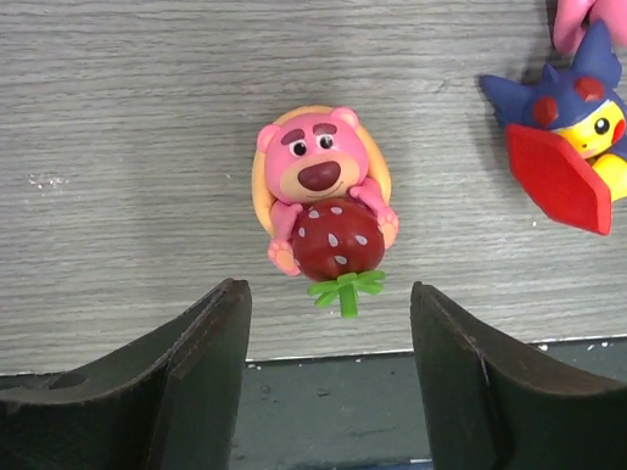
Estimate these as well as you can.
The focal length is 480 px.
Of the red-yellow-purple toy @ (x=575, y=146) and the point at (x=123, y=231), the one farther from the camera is the point at (x=123, y=231).
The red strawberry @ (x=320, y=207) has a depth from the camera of 6.1 inches.
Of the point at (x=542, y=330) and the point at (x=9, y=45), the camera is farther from the point at (x=542, y=330).
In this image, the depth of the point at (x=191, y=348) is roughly 3.8 inches.
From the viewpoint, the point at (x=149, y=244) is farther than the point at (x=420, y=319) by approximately 2.5 inches.
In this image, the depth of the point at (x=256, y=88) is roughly 7.4 inches.
